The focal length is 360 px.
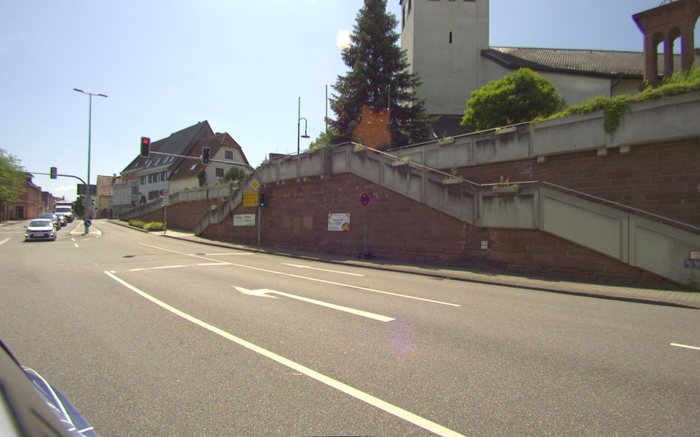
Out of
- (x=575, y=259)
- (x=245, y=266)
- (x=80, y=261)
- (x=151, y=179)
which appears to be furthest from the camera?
(x=151, y=179)

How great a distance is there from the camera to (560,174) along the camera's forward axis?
13.2 metres

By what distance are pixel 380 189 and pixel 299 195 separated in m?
6.44

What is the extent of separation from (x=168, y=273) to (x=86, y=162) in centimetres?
2732

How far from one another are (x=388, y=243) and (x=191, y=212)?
3152 cm

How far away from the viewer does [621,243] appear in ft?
31.1

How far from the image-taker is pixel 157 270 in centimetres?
1217

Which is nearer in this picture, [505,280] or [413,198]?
[505,280]

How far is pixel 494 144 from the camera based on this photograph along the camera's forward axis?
1494 cm

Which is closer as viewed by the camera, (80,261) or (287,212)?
(80,261)

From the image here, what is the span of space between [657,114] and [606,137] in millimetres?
1363

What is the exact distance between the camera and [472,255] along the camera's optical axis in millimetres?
12765

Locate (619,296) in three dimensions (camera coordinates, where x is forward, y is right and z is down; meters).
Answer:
(8.15, 6.17, 1.73)

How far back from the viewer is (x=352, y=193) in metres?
17.6

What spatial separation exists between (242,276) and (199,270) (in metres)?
2.19

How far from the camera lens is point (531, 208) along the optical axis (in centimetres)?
1122

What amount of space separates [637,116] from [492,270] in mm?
6393

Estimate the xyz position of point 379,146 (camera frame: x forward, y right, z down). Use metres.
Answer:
(22.93, 2.20, -4.32)

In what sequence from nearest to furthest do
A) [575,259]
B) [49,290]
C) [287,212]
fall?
1. [49,290]
2. [575,259]
3. [287,212]

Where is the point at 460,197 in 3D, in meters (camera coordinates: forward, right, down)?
(13.02, 4.16, -0.70)

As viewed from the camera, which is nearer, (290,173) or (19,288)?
(19,288)

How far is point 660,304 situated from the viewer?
24.4ft

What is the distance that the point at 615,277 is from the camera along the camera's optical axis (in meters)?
9.68
